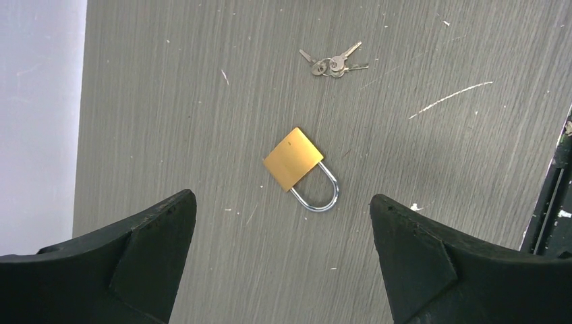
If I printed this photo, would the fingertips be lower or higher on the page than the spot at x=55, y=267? In the photo, the fingertips appear higher than the spot at x=55, y=267.
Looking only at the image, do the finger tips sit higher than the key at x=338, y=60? No.
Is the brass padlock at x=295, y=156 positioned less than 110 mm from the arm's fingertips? no
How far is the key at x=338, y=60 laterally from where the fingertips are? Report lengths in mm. My estimate is 63 mm right.
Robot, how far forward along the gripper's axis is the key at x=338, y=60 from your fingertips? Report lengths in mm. Something like 221 mm.
